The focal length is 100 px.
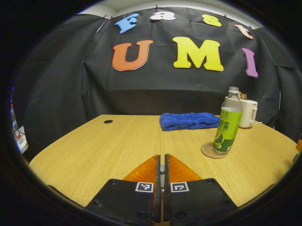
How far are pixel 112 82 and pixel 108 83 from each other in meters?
0.03

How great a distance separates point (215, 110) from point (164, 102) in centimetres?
33.8

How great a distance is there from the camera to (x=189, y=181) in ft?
0.21

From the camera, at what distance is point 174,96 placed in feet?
1.87

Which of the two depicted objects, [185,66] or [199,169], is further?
[185,66]

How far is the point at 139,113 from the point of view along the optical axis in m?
0.65

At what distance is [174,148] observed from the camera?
0.28 meters

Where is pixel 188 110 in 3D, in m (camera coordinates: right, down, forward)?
(0.226, -0.019, 0.581)

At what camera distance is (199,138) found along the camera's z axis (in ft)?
1.05

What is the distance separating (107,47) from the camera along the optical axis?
57.3 cm

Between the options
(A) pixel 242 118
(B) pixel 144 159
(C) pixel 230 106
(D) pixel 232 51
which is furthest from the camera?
(D) pixel 232 51

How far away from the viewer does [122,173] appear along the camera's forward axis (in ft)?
0.59

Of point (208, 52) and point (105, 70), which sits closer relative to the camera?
point (208, 52)

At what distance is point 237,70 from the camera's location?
42.9 cm

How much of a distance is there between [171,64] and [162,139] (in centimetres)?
49.2

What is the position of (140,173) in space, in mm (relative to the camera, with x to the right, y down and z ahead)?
(-13, 75, 92)

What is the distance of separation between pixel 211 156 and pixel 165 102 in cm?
44.2

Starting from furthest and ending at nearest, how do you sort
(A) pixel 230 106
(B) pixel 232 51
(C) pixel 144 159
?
(B) pixel 232 51 > (C) pixel 144 159 > (A) pixel 230 106

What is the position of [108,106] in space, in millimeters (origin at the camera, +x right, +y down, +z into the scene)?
(-310, -58, 677)

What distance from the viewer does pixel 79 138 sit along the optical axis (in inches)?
12.50

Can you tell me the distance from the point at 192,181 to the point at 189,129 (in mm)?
364

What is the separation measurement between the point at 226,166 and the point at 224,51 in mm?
763
